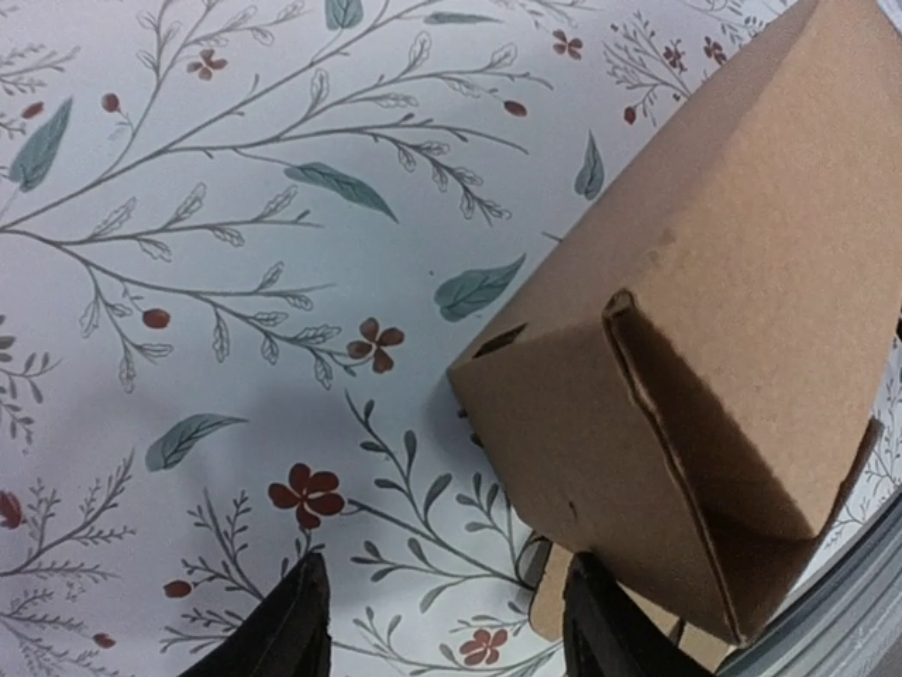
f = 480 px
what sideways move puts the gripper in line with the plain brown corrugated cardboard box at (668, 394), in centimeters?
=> right 2.7 centimeters
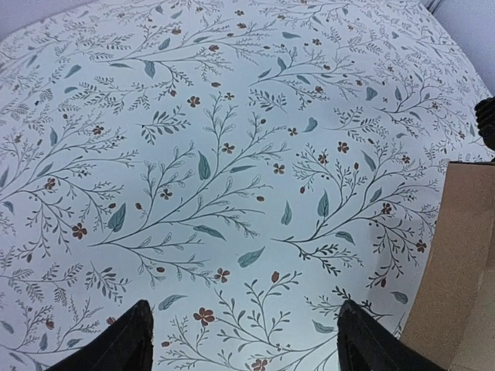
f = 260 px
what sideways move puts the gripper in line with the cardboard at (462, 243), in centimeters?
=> right 16.2 centimeters
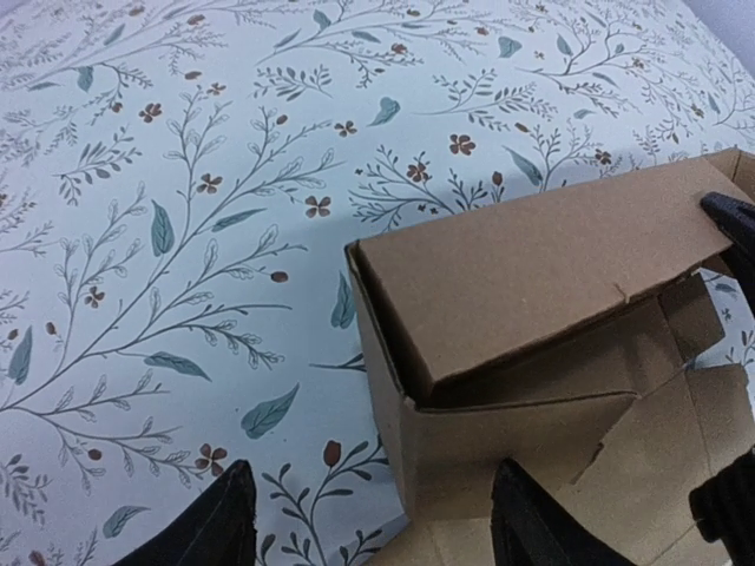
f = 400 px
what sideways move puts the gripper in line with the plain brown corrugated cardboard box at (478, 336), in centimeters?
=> right 2.1 centimeters
